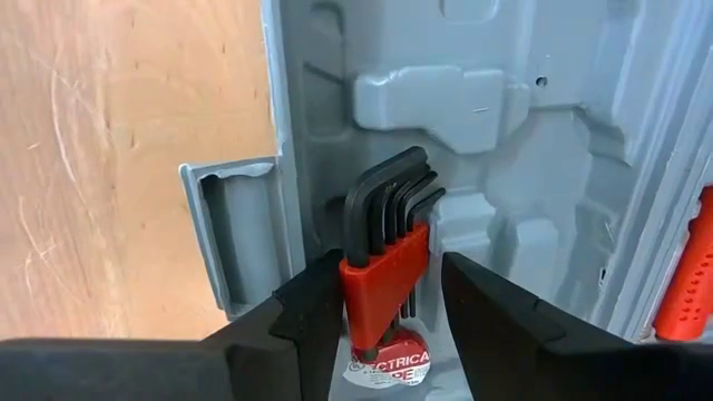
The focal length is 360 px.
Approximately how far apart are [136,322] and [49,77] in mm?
73

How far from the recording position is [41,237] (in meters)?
0.095

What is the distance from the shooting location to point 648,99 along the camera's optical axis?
4.24 inches

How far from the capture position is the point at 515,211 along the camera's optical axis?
12.2cm

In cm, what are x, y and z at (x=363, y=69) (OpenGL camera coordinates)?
(0.1, 3.4, -9.2)

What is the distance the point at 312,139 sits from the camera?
0.095m

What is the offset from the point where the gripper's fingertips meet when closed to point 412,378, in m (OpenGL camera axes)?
(0.008, -0.040, -0.012)

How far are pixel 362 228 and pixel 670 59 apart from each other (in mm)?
102

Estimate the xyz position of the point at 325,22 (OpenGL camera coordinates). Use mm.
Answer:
(-8, 44, -86)

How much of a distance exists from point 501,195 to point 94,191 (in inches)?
4.69

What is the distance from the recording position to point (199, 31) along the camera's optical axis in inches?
3.38

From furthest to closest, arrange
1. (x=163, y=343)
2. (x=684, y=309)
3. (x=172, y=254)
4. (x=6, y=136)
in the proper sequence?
(x=684, y=309) > (x=172, y=254) > (x=6, y=136) > (x=163, y=343)

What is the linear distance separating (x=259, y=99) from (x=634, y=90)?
11.0 cm

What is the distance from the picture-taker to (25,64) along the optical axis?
0.260 ft

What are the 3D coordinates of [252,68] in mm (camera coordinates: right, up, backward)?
(-27, 35, -92)

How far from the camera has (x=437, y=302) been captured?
11.8cm

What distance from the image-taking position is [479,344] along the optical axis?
79mm

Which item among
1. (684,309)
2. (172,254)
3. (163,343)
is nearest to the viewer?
(163,343)

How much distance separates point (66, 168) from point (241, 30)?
0.056 m

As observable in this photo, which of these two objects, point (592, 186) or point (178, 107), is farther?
point (592, 186)

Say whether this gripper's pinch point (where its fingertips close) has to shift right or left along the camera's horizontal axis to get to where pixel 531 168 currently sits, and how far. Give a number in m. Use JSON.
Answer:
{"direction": "right", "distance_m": 0.046}

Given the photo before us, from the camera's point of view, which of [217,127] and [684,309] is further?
[684,309]

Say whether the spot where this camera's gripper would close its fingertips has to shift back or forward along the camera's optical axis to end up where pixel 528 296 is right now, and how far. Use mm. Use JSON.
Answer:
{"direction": "back", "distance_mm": 36}

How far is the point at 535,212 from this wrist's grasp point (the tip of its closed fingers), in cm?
5.5

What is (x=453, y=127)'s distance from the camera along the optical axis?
97mm

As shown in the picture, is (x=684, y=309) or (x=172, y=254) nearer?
(x=172, y=254)
